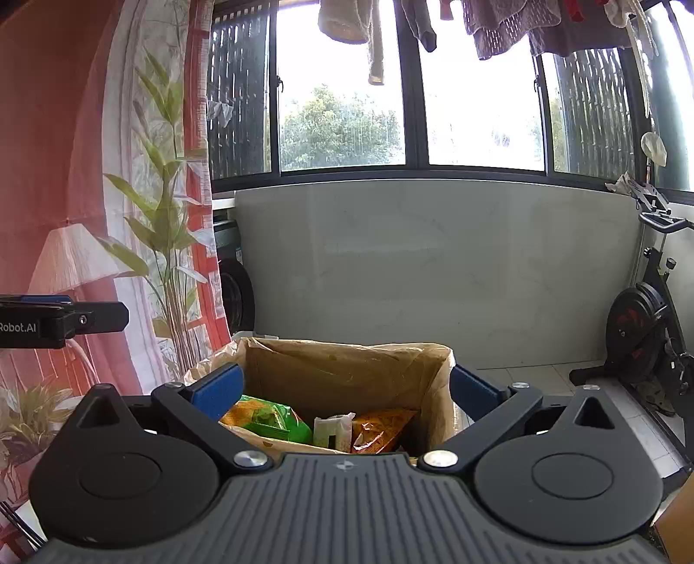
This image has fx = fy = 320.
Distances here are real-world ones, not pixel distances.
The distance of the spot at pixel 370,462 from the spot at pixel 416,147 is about one hundred sixty-seven centimetres.
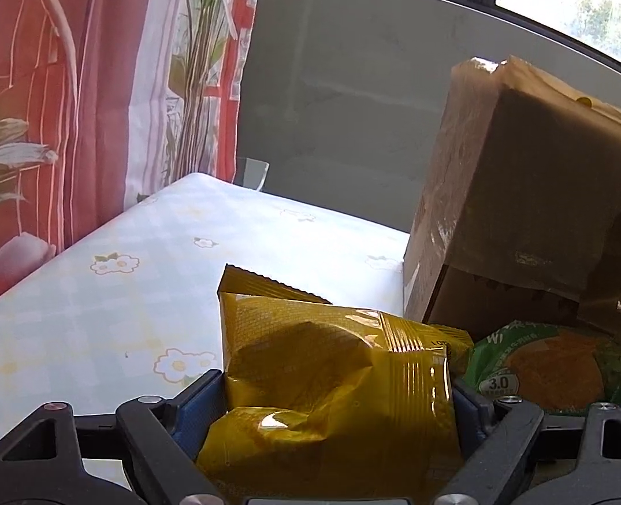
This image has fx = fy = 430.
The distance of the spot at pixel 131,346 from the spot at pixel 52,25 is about twenty-nine centimetres.
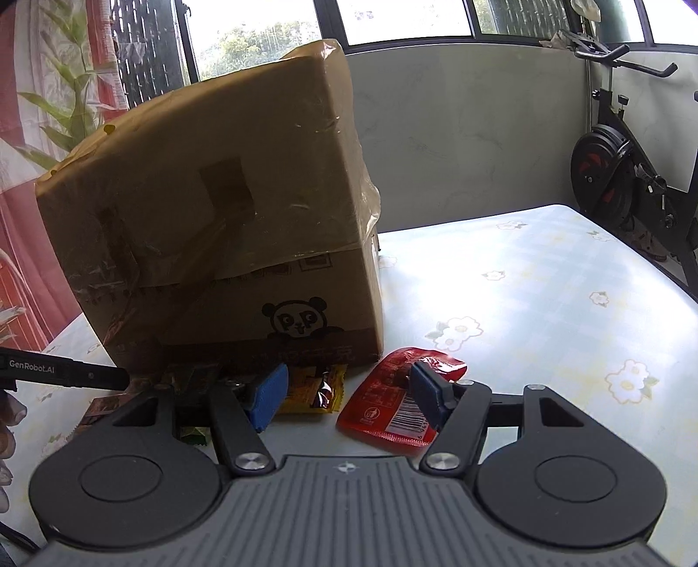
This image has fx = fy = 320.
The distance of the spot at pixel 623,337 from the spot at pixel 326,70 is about twenty-eight centimetres.
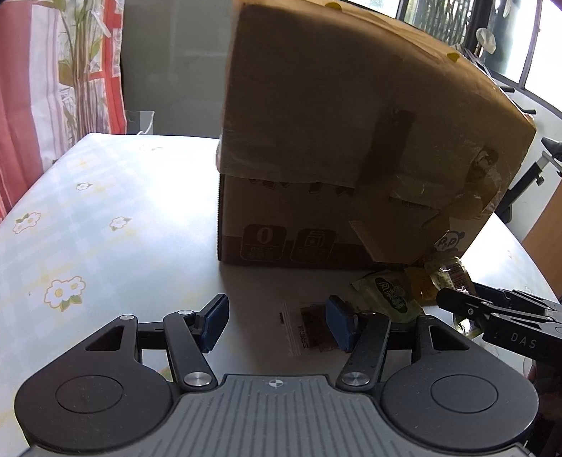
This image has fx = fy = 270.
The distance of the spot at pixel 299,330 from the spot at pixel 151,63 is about one hundred forty-five centimetres.
